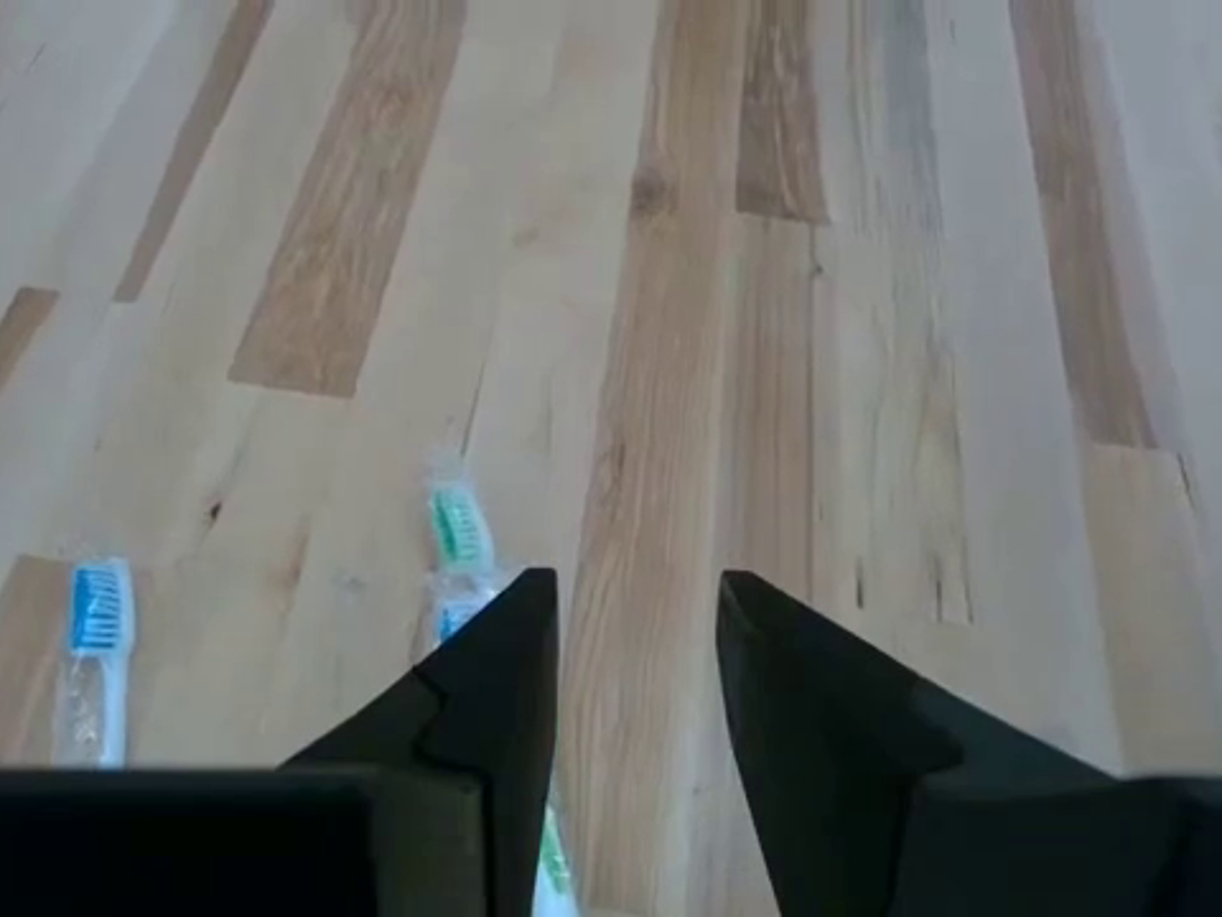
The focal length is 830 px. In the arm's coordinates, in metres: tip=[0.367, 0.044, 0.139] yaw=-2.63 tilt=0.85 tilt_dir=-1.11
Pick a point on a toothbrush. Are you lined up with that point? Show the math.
Toothbrush: pixel (105, 597)
Going straight down, the gripper lands at: (568, 767)
Gap right in the picture ~ -0.139 m
Gap up in the picture ~ 0.043 m
Picture right, in the arm's axes = (cos(yaw), sin(yaw)) = (cos(-2.63), sin(-2.63)) = (-0.872, -0.490)
Picture up, in the arm's axes = (-sin(yaw), cos(yaw)) = (0.490, -0.872)
Move = gap right * picture right + gap up * picture up = -0.139 * (-0.872, -0.490) + 0.043 * (0.490, -0.872) = (0.142, 0.031) m
Target = tip + move = (0.367, 0.044) + (0.142, 0.031) = (0.509, 0.075) m
Length of the move = sqrt(0.142**2 + 0.031**2) = 0.145 m
Lined up (within 0.02 m)? 0.145 >= 0.02, so no
